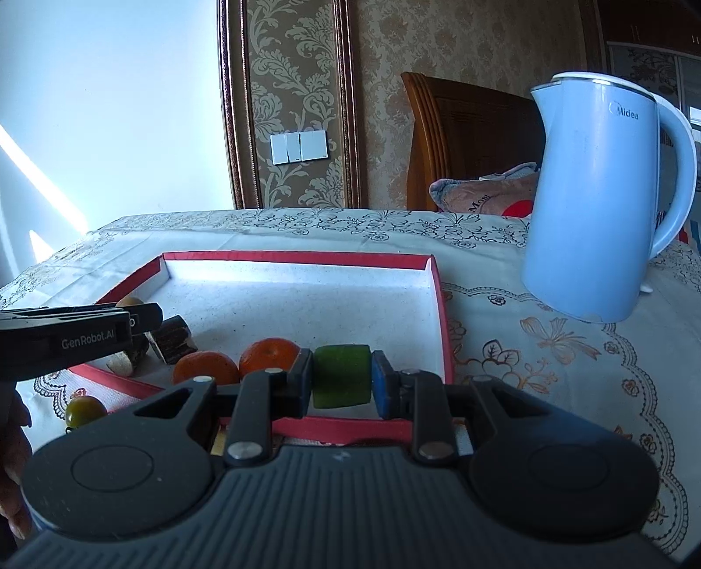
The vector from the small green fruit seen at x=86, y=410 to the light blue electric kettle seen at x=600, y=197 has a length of 17.0 inches.
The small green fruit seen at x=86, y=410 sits 6.2 inches from the camera.
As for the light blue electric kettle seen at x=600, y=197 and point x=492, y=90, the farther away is point x=492, y=90.
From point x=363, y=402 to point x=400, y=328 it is 5.3 inches.
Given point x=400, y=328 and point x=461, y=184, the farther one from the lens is point x=461, y=184.
